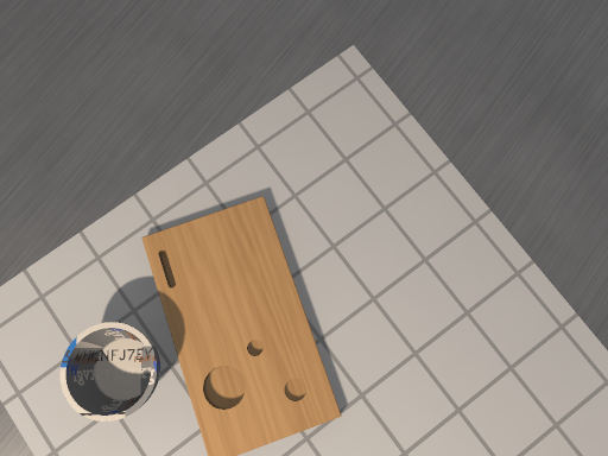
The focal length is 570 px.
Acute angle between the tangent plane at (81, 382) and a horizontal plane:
79 degrees
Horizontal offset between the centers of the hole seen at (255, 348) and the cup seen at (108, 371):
7.6 cm
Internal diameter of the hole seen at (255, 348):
0.9 cm
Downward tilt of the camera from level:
78 degrees
